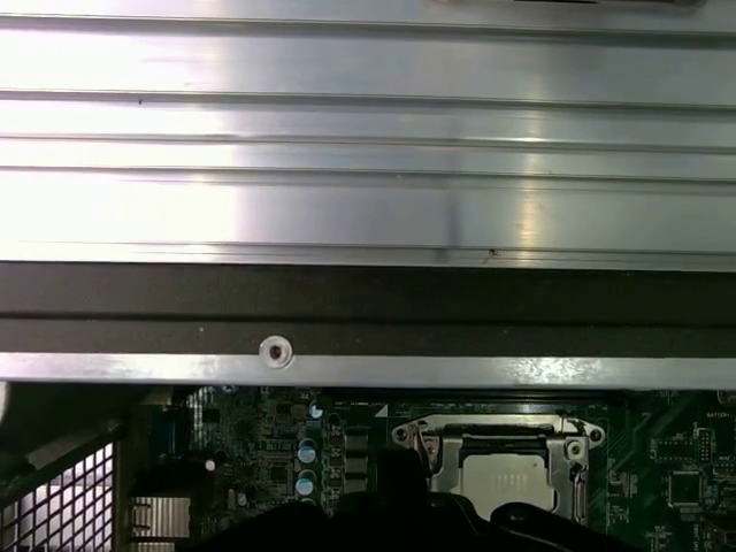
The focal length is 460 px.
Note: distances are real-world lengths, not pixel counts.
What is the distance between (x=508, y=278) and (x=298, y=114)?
0.200 m

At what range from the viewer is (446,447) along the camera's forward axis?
0.211m

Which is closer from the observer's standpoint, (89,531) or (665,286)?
(665,286)

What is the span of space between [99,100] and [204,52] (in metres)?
0.060

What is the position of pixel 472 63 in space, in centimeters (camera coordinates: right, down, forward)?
(5.5, -11.5, 23.9)

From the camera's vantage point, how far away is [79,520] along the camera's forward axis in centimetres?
15.7

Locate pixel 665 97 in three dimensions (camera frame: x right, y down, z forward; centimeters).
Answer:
(15.9, -9.9, 24.1)

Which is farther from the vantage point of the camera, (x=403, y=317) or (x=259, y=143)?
(x=259, y=143)

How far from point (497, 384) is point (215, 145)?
21.4 cm

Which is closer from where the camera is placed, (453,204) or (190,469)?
(190,469)

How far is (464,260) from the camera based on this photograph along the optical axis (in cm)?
24.5

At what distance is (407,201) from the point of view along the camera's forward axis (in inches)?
9.52

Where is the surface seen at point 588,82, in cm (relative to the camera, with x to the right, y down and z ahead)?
(11.7, -10.7, 24.1)

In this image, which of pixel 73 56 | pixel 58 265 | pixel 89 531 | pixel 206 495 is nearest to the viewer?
pixel 58 265

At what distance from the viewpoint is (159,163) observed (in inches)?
9.36

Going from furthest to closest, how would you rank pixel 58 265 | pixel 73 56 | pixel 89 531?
1. pixel 73 56
2. pixel 89 531
3. pixel 58 265

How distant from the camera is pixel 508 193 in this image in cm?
24.3

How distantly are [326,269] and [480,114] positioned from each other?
20.4 centimetres

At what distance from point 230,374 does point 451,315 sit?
35mm

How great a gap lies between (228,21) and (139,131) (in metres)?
0.074

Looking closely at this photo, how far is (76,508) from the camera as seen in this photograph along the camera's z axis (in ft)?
0.509

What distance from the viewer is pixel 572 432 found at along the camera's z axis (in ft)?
0.707

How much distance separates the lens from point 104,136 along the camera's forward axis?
0.775ft
